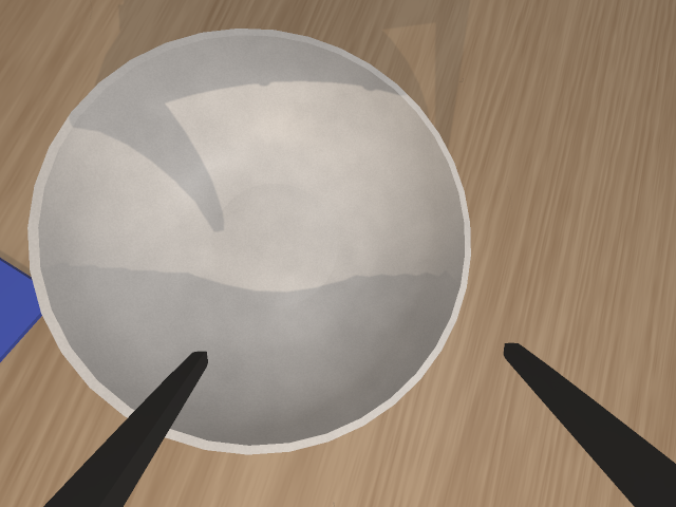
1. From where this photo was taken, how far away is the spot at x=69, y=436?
145 mm
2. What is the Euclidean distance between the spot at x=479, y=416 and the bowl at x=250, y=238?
167 mm
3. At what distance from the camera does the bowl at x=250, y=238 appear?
169 mm
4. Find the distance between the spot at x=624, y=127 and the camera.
242 mm
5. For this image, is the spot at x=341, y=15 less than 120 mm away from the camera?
no
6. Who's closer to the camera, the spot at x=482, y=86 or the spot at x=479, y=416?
the spot at x=479, y=416
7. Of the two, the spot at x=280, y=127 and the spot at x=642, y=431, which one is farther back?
the spot at x=642, y=431
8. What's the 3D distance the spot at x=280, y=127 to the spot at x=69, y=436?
176 mm
